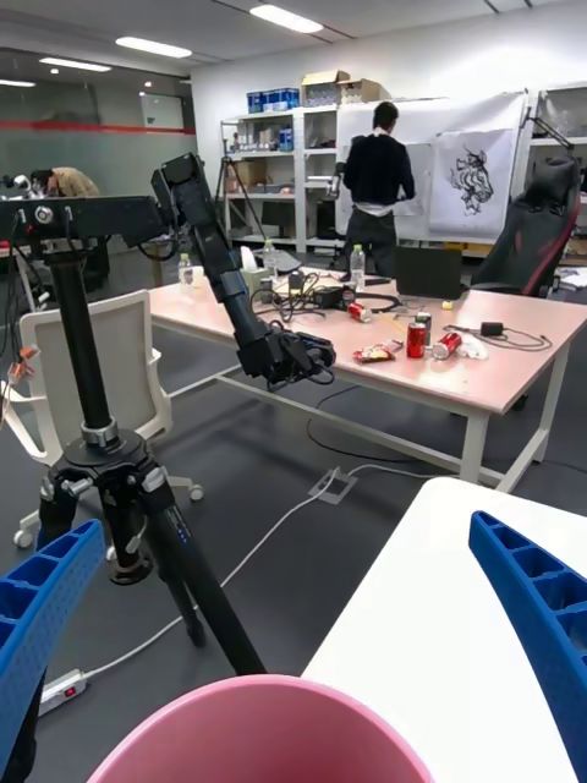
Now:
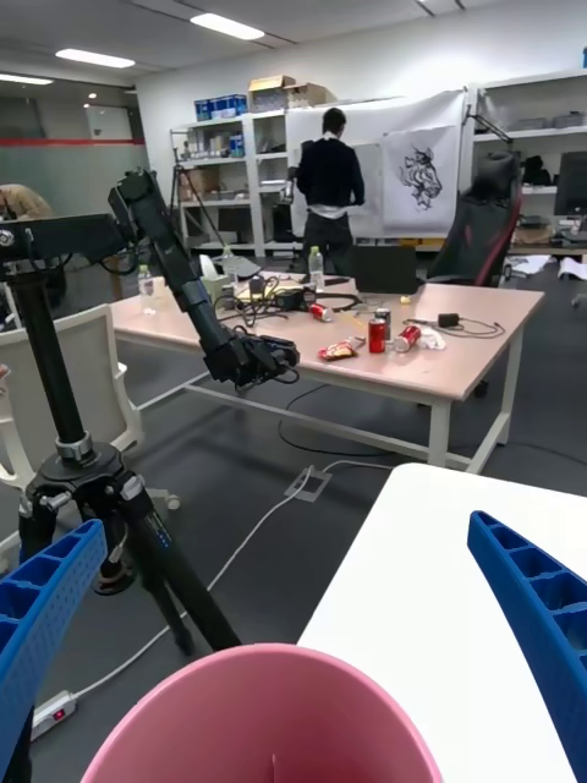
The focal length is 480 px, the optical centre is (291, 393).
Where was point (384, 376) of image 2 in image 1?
[420, 382]
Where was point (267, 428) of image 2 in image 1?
[295, 426]
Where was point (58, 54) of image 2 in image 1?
[117, 41]
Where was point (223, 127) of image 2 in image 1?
[273, 120]
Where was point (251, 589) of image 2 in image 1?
[267, 586]
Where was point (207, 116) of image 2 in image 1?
[258, 109]
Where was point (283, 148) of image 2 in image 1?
[332, 144]
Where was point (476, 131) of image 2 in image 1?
[534, 135]
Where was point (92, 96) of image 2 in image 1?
[147, 84]
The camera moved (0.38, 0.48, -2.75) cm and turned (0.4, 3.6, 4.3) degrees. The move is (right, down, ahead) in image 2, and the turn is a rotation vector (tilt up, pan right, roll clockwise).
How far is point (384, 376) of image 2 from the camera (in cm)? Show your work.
In image 1: (420, 382)
Lens distortion: small
Without the rotation = (420, 382) rotated by (-0.4, -3.6, -4.3) degrees = (387, 377)
Parallax in x = 387 - 384 = 3 px, too small to triangulate
Depth by eye ≈ 136.2 cm
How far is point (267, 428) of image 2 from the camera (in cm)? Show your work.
In image 1: (295, 426)
Lens distortion: small
Without the rotation = (295, 426) rotated by (-0.4, -3.6, -4.3) degrees = (267, 430)
Parallax in y = 430 - 428 = 2 px, too small to triangulate
Depth by eye ≈ 263.8 cm
